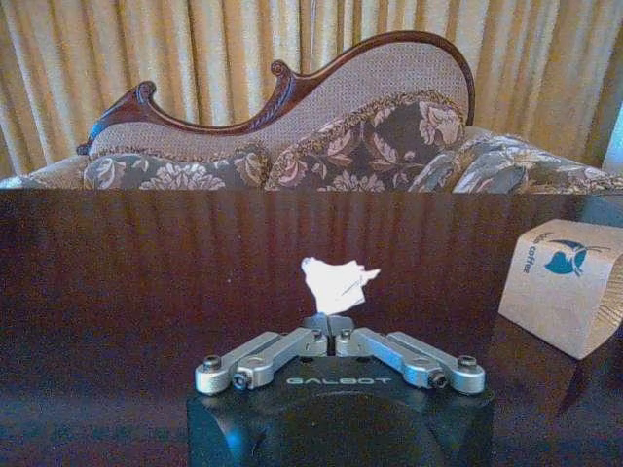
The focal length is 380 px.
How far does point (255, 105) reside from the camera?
210.1cm

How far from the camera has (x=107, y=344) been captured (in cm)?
24.2

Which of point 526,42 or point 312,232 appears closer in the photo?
point 312,232

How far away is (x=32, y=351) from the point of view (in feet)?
0.773

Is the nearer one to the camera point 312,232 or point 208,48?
point 312,232

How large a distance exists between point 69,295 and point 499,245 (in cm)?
38.2

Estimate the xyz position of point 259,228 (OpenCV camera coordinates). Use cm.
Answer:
(-5.1, -0.8, 40.6)

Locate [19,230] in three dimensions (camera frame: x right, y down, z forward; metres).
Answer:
(-0.302, -0.006, 0.396)

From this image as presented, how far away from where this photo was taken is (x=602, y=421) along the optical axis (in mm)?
191

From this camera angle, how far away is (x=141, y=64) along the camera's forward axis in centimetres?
200.2

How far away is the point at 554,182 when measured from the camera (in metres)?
0.896

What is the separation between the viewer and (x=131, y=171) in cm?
141.2

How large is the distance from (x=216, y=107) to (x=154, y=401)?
6.892 feet

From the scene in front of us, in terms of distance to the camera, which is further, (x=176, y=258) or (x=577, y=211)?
(x=577, y=211)

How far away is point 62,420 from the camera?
19.1 cm

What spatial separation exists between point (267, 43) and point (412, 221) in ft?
6.055

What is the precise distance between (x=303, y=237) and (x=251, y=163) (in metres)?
1.130

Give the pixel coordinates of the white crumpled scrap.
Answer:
(336, 282)
